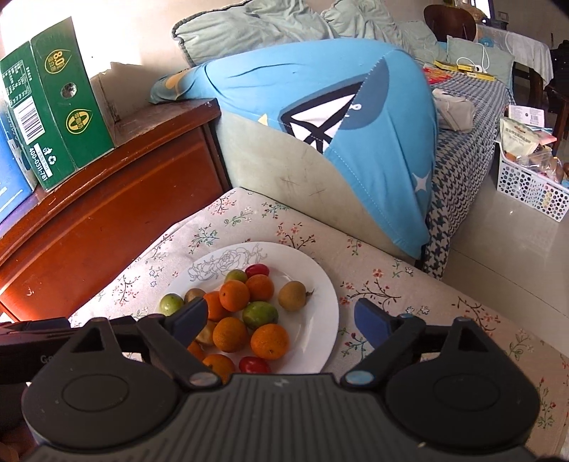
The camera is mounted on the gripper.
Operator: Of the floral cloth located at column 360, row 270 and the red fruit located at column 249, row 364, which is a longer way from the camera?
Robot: The floral cloth.
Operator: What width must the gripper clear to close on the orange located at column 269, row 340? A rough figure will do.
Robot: 33 mm.
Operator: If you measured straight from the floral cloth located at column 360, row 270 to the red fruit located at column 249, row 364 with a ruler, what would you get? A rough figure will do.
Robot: 146 mm.
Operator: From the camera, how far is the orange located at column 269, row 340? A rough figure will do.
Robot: 205 mm.
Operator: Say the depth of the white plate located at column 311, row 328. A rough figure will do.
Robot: 231 mm.
